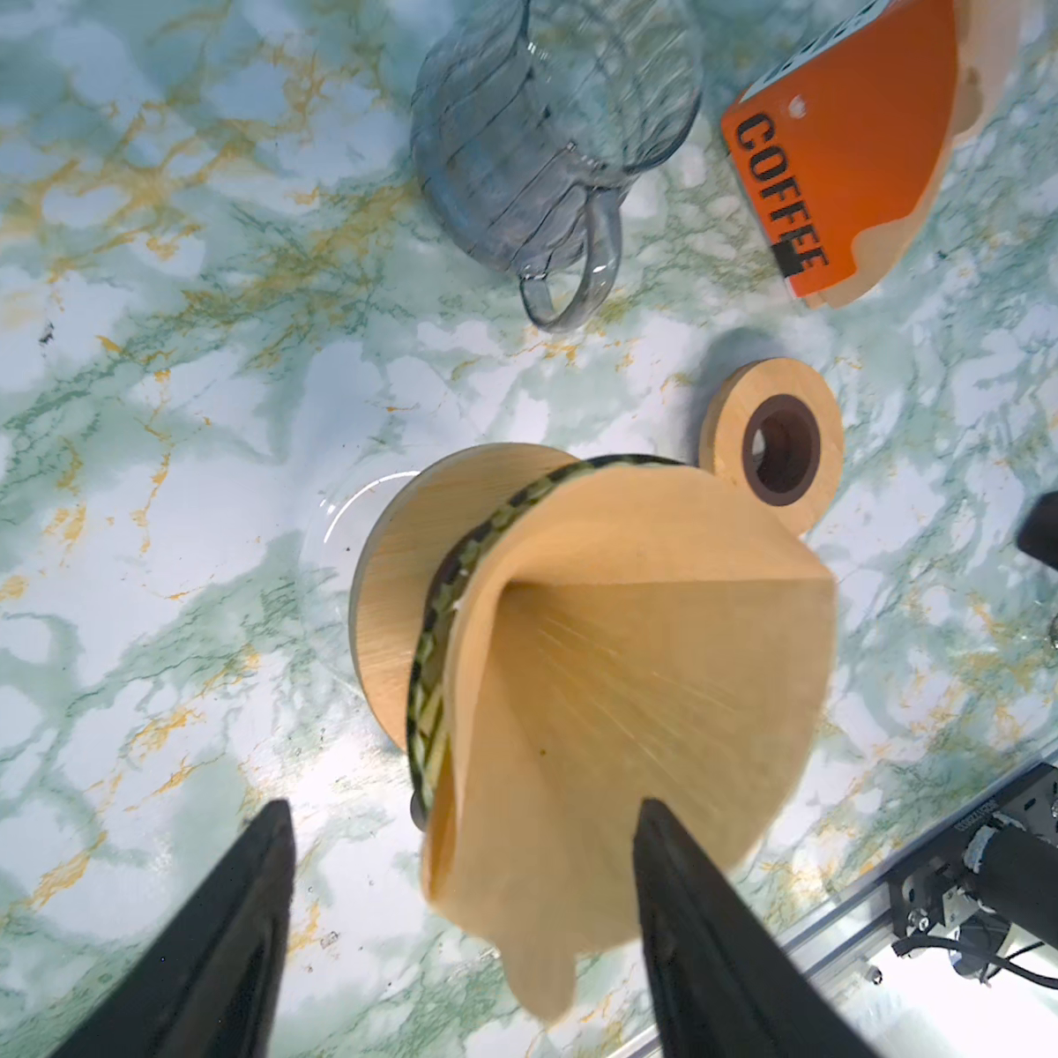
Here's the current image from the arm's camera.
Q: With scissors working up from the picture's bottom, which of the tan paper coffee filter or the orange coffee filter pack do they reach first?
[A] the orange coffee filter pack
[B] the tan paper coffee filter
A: B
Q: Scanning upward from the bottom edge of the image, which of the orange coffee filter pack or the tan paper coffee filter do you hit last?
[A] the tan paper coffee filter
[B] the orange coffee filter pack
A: B
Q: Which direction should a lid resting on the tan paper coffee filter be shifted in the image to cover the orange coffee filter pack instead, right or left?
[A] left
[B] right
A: B
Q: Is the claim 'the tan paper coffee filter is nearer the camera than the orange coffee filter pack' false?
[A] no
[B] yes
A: A
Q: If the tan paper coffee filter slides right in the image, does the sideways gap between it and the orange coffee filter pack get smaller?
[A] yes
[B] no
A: A
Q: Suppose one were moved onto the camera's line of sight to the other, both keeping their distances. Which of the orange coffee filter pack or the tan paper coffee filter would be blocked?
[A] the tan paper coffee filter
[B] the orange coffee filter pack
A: B
